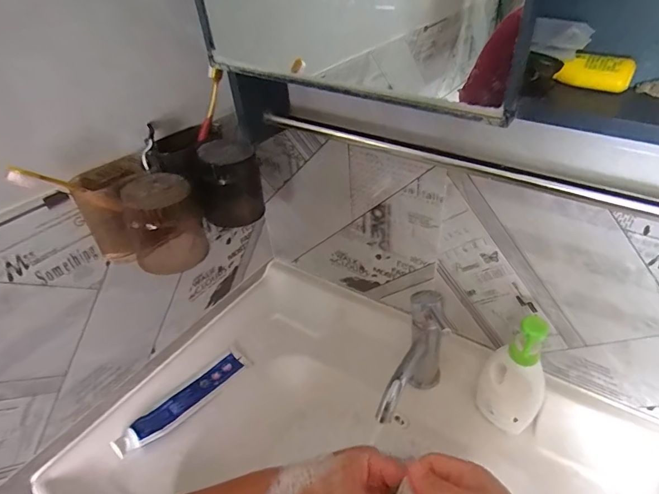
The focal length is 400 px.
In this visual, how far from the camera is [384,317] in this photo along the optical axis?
0.695 meters

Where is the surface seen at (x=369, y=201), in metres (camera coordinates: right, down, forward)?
(0.062, -0.068, 0.593)

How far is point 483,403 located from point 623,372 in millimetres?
188

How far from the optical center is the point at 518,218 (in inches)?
18.44

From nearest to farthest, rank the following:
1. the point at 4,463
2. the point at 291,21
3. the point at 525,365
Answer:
the point at 525,365 < the point at 4,463 < the point at 291,21

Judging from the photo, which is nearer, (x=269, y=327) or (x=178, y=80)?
(x=178, y=80)

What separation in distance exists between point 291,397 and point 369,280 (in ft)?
0.779

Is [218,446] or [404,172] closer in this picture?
[404,172]

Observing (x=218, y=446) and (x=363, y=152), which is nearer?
(x=363, y=152)

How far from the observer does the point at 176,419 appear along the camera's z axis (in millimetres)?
616

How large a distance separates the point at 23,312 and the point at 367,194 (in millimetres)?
432

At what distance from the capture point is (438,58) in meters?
1.153

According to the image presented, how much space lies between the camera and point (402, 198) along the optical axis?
0.551 meters

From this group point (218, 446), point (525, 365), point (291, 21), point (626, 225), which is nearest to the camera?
point (626, 225)

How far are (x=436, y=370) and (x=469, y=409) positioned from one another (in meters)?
0.077

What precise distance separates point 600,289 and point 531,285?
80mm

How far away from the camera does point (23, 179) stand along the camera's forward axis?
0.407m

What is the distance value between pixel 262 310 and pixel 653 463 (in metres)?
0.643

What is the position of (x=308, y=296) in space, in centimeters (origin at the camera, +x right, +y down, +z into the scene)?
(-3.8, 9.2, 76.4)

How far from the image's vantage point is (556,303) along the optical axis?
498mm

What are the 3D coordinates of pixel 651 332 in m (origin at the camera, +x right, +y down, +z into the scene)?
(0.380, 0.101, 0.439)

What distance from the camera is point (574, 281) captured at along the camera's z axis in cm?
46.6

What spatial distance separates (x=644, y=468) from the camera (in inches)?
19.18
